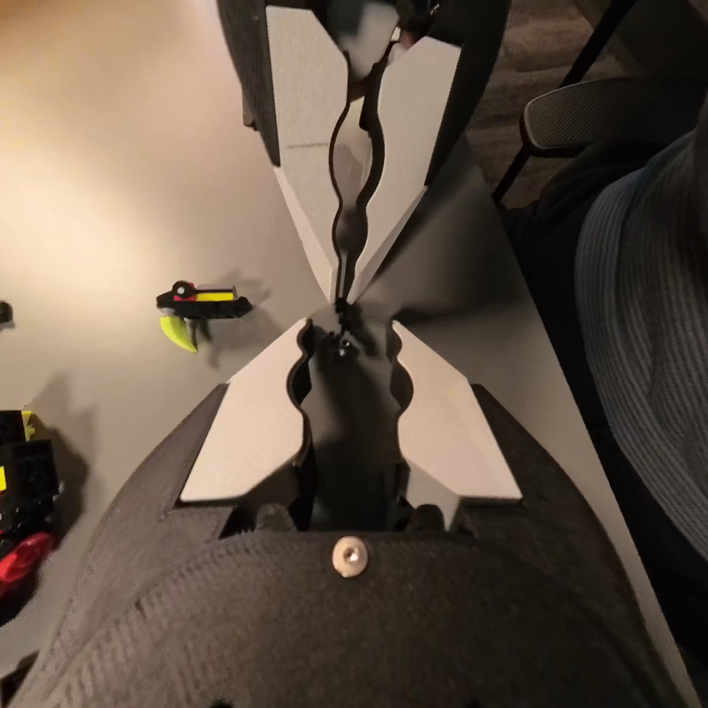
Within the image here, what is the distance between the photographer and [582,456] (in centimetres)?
14.2

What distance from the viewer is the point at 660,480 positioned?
17.1cm

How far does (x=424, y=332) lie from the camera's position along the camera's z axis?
156 millimetres

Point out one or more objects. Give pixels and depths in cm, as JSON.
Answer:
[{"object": "striped sleeve", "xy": [651, 306], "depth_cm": 17.0}, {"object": "grey table", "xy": [96, 153], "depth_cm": 17.8}, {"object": "chair armrest", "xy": [597, 111], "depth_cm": 30.2}]

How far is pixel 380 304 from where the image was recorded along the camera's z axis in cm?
15.9

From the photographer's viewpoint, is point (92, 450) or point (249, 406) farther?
point (92, 450)

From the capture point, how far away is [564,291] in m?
0.22

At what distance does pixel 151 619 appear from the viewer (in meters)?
0.04

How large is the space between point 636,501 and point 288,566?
239mm

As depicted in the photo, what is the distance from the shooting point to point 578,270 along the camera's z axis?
0.712 ft

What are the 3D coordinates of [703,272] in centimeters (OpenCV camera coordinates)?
(17.5, -4.1, 14.9)

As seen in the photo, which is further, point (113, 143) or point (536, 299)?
point (536, 299)

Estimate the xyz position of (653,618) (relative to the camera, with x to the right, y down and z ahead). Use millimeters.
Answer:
(125, 111, 124)

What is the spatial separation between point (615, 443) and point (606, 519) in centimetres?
7.7

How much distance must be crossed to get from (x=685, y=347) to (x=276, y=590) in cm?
21.6

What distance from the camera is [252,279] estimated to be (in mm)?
160

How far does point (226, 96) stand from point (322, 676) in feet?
0.90

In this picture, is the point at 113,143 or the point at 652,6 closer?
the point at 113,143
